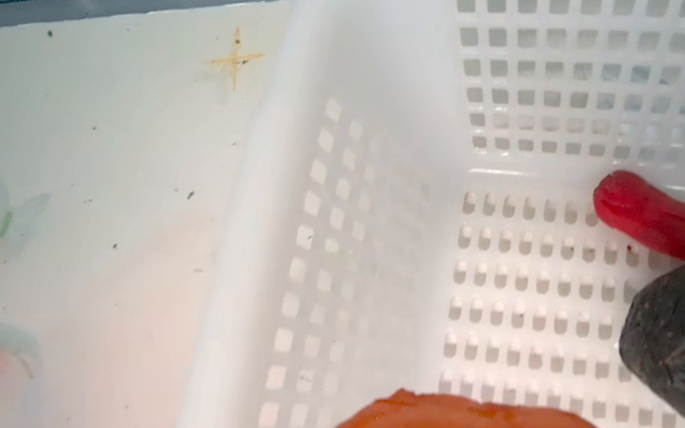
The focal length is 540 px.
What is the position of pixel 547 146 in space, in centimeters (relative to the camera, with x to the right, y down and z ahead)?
(9.2, -2.8, 23.0)

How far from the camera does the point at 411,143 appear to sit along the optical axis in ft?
0.733

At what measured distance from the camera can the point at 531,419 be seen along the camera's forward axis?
0.073 m

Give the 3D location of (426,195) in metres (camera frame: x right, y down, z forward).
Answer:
(0.039, -0.007, 0.237)

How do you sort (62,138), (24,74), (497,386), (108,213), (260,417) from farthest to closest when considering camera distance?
(24,74) > (62,138) > (108,213) > (497,386) > (260,417)

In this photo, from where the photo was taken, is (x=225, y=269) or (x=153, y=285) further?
(x=153, y=285)

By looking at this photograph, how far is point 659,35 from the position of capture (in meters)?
0.169

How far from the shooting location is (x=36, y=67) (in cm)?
37.2

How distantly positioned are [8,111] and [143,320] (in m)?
0.154

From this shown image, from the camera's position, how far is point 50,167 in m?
0.347

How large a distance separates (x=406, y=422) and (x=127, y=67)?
0.320 metres

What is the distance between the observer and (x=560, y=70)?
196mm

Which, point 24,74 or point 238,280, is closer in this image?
point 238,280

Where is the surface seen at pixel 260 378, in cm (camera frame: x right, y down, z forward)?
(-2.2, 4.5, 16.3)

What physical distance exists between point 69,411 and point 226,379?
178 mm

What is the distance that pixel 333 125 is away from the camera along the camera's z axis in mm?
187

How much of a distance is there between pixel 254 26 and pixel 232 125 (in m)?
0.057

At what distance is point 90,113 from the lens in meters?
0.349

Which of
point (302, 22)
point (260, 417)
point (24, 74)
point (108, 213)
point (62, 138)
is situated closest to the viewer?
point (260, 417)

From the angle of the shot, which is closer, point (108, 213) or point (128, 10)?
point (108, 213)

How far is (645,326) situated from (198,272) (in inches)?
8.50

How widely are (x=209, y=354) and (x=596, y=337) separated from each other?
15.6 cm

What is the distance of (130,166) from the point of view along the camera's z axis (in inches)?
12.98
